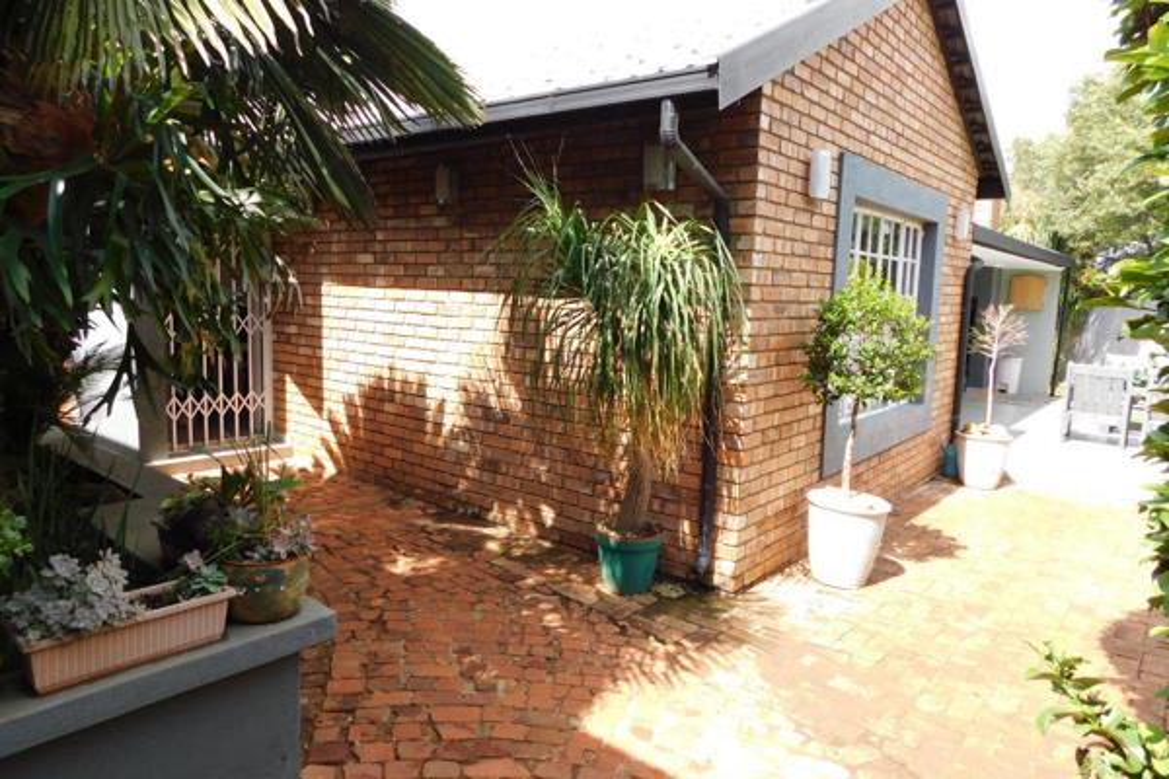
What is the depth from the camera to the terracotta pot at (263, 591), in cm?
250.4
